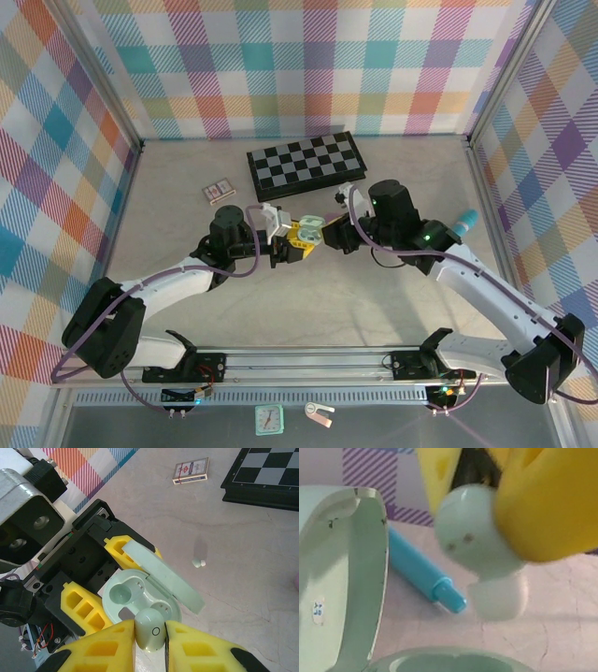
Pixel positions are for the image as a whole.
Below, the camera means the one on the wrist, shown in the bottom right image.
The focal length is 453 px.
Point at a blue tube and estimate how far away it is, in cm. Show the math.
Position in the image: (428, 573)
Edges: (412, 584), (432, 562)
Size in pixels = √((432 - 412)² + (584 - 562)²) = 30 px
Real size ≈ 3.4 cm
Depth = focal length · real size / size in pixels = 453 · 3.4 / 30 = 51.3 cm
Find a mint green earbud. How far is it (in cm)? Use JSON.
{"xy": [477, 547], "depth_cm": 7.9}
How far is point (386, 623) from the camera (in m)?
0.461
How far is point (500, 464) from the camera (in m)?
0.096
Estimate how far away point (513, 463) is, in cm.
7.9
